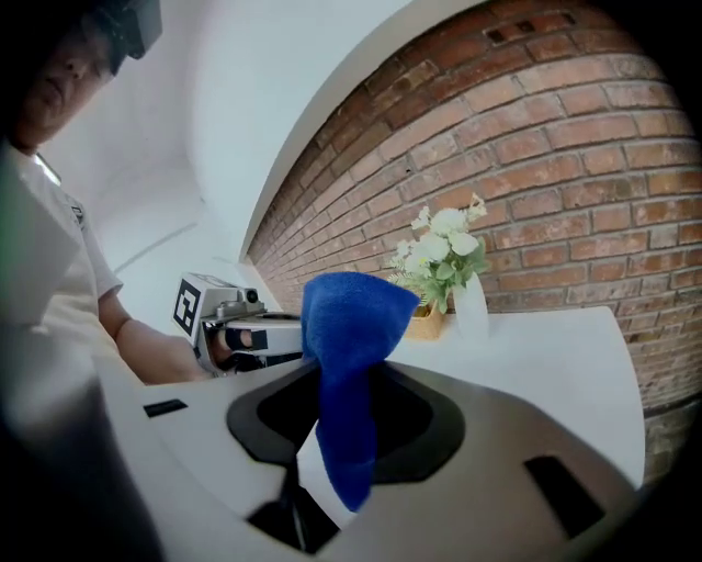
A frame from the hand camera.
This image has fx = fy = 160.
I wonder if the spot at (273, 358) is further away from the camera than the blue cloth located at (349, 319). yes
The spot at (470, 358) vs the spot at (391, 167), which is nearer the lens? the spot at (470, 358)
What's the camera depth reading for the spot at (267, 301) (mm)? approximately 1961 millimeters
